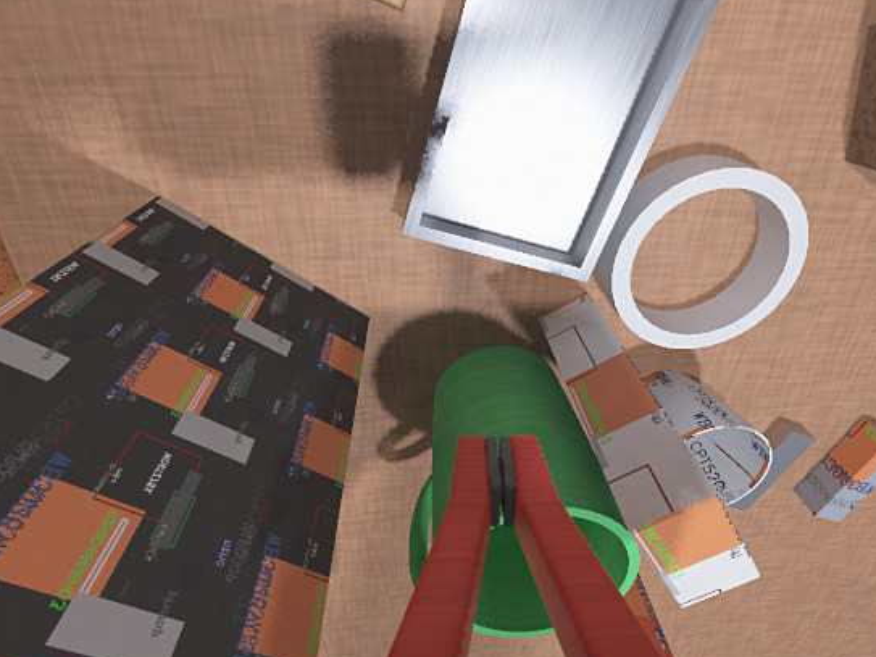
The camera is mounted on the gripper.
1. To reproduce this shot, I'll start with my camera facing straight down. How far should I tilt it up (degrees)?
32
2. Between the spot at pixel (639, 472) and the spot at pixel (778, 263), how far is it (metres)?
0.142
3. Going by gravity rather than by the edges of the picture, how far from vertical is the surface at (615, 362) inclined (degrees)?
0
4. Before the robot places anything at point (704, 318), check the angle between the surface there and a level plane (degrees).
90
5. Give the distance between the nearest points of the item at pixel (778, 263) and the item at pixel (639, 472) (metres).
0.007
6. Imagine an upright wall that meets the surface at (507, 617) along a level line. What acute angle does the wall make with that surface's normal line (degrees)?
90
